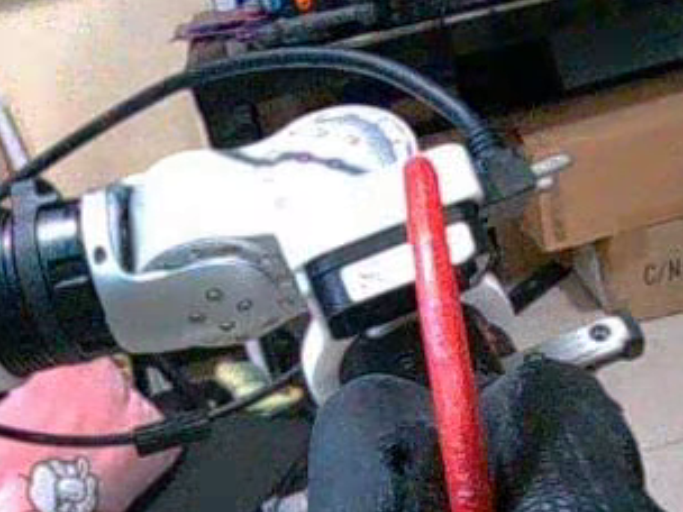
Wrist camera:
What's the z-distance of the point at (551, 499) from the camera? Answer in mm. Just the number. 66
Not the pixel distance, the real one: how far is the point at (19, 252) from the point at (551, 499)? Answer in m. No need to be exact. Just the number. 0.26
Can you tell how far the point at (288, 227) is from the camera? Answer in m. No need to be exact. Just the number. 0.28
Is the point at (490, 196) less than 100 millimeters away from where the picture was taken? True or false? False.
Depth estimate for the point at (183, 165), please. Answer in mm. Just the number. 309
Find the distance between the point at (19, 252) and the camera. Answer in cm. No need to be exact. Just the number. 30
